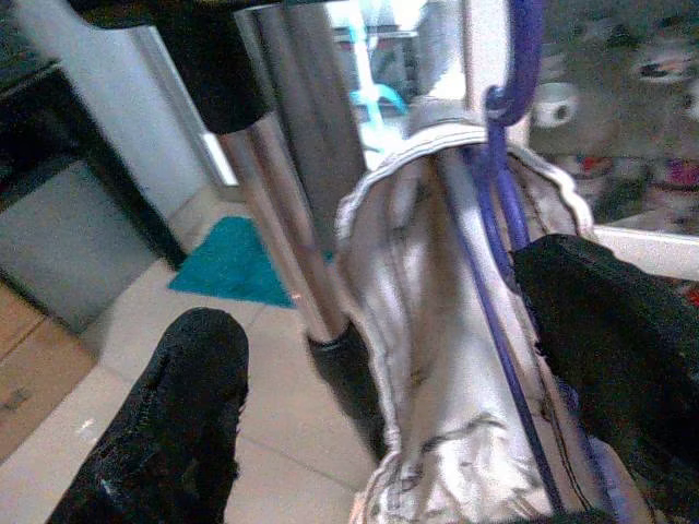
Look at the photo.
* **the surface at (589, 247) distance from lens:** 3.4 in.
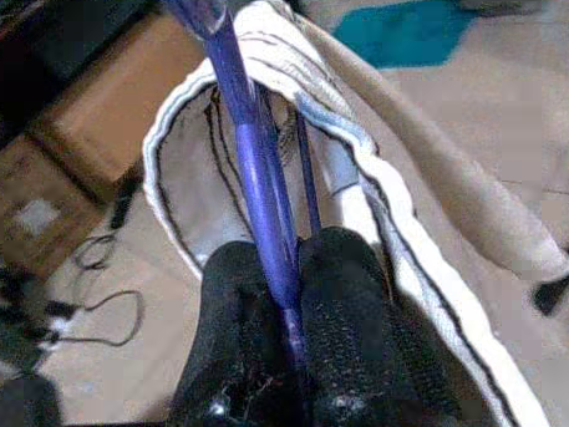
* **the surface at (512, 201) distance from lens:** 9.0 in.
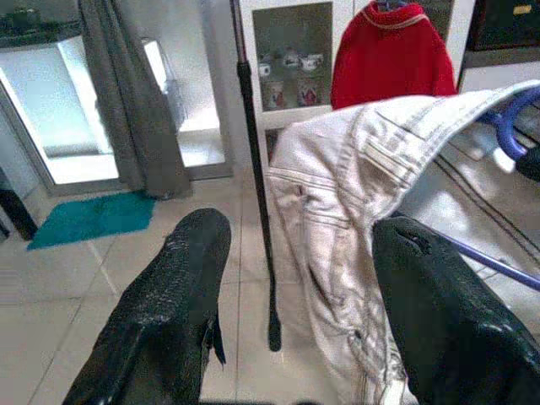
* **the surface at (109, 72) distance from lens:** 48.6 in.
